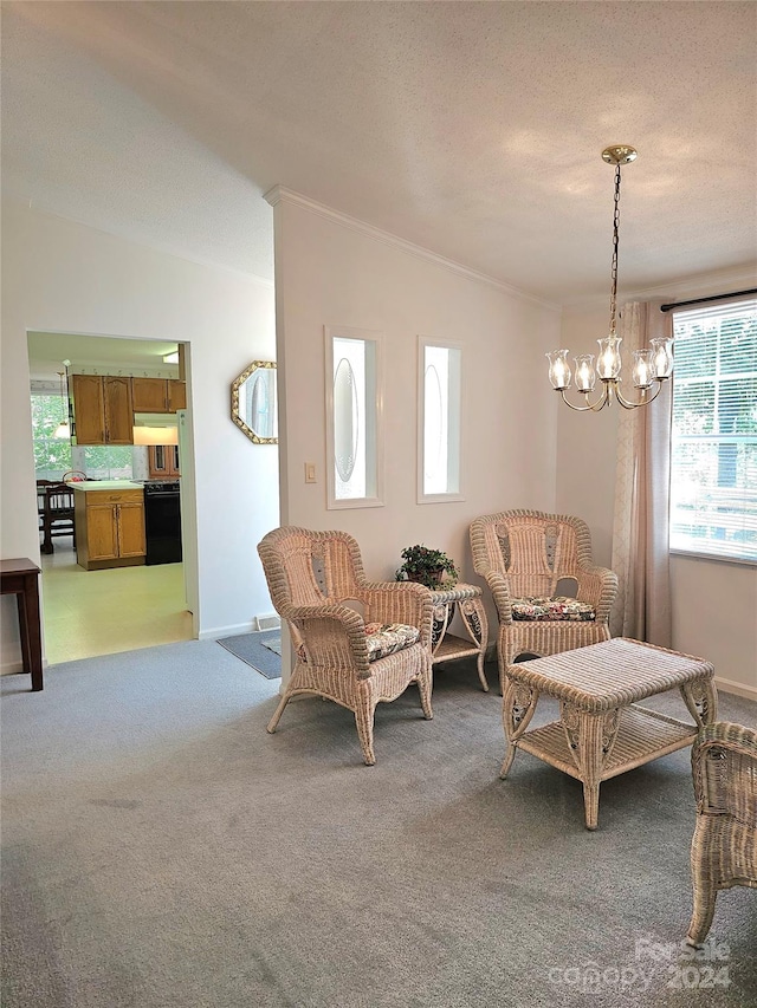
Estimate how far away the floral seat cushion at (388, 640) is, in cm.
316.4
